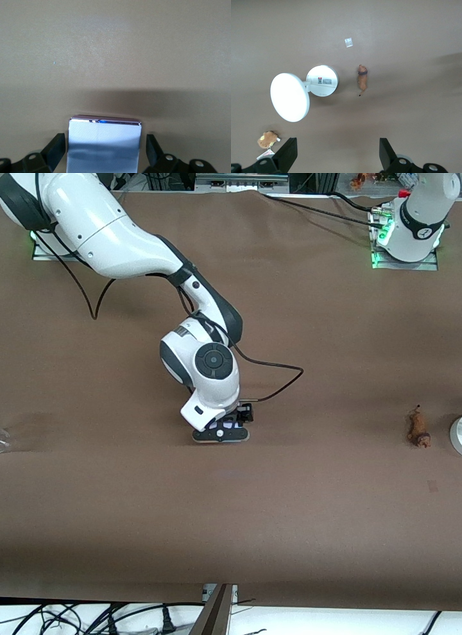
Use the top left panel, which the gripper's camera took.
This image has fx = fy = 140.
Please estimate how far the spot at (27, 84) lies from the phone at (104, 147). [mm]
About 109 mm, straight-line.
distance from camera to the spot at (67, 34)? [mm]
Roughly 149 mm from the viewpoint.
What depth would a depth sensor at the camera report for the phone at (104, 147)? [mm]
Its depth is about 140 mm.
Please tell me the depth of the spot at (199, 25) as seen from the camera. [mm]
It's roughly 148 mm from the lens.
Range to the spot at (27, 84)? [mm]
I'd estimate 153 mm.
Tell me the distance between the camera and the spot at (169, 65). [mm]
Approximately 151 mm.
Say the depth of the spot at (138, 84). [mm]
Approximately 152 mm.
